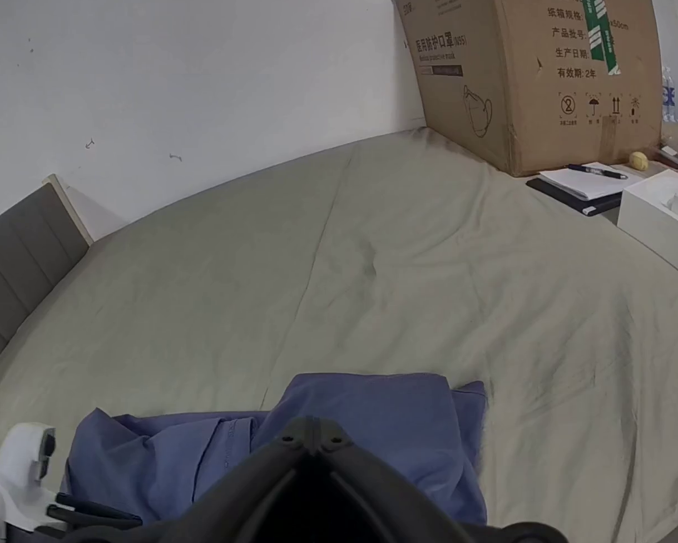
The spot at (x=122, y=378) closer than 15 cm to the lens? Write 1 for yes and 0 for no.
0
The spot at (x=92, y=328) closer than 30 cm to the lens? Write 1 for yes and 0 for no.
0
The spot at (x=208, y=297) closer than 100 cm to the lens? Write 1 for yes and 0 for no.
1
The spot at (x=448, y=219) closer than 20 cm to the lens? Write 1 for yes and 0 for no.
0
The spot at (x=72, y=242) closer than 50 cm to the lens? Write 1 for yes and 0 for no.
0
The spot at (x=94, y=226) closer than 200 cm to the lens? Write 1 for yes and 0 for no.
1
